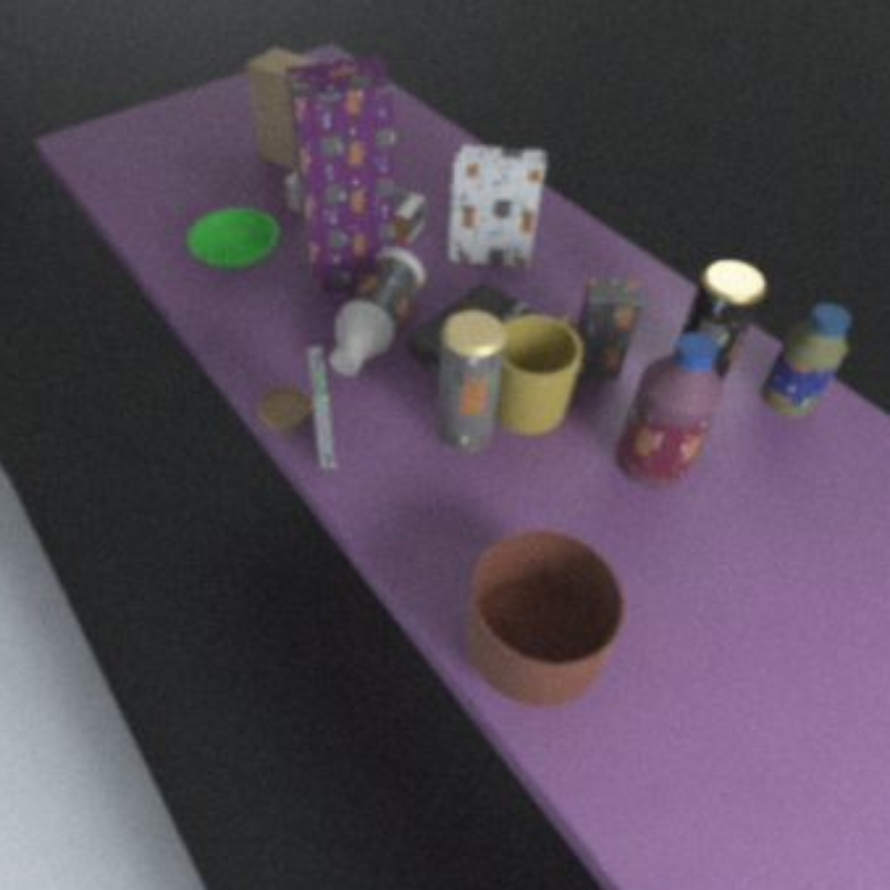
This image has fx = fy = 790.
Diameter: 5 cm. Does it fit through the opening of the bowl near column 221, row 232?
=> Yes
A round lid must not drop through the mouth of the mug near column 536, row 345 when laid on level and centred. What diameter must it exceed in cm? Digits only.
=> 7
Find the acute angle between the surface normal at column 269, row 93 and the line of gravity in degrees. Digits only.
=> 90
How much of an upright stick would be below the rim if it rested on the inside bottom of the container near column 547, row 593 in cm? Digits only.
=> 7
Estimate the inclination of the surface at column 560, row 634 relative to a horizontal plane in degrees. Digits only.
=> 0
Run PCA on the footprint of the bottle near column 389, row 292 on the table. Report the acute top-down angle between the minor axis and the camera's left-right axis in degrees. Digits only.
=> 15
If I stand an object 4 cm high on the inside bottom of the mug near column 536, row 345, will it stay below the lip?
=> Yes
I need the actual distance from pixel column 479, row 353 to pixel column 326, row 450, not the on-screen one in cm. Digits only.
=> 17
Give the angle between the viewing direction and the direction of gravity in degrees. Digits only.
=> 39
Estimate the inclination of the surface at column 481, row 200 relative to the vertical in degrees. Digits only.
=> 0
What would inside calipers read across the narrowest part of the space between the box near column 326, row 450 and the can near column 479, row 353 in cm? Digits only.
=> 10
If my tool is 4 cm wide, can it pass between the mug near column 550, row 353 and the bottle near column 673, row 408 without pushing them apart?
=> Yes
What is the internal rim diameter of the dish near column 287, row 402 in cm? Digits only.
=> 5
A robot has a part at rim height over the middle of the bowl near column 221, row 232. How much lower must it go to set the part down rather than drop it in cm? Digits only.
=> 2
